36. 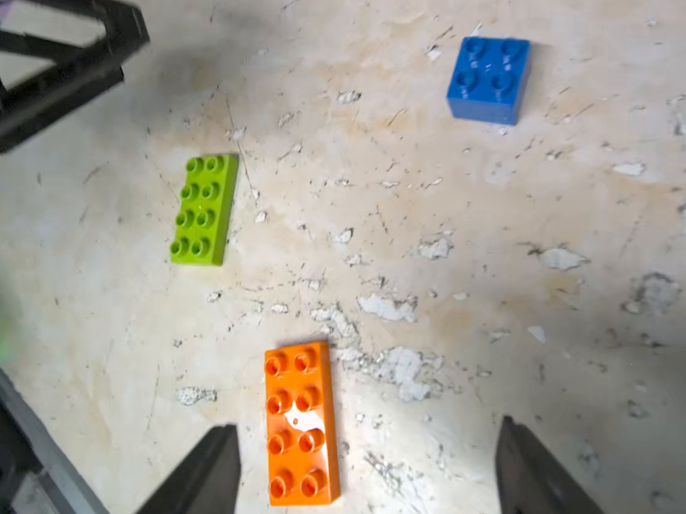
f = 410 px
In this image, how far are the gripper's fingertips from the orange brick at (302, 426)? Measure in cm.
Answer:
Approximately 10.4cm.
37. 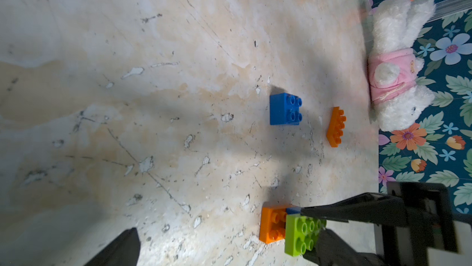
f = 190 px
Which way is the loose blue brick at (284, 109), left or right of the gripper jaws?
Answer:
Right.
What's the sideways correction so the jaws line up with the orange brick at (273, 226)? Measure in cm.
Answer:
Right 4.5cm.
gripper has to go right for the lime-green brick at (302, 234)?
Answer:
Yes.
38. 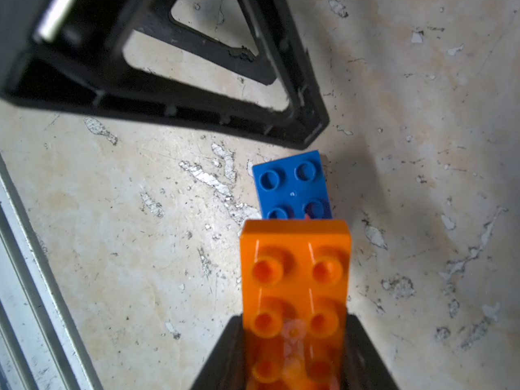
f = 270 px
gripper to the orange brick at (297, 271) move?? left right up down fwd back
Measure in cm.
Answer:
Right 0.3cm / up 3.1cm / back 0.5cm.
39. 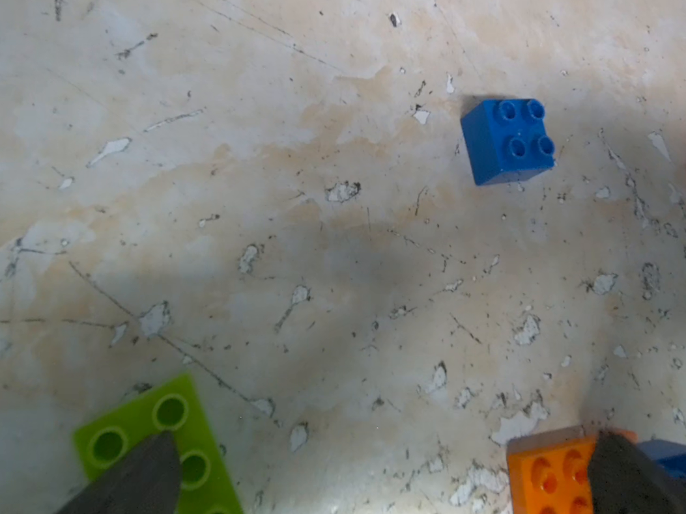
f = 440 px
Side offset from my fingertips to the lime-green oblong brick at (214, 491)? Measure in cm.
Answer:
Left 5.1cm.
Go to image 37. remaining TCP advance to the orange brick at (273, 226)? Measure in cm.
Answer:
Approximately 7.1cm.
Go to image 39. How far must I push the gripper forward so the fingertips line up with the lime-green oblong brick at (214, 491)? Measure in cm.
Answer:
Approximately 1.6cm.
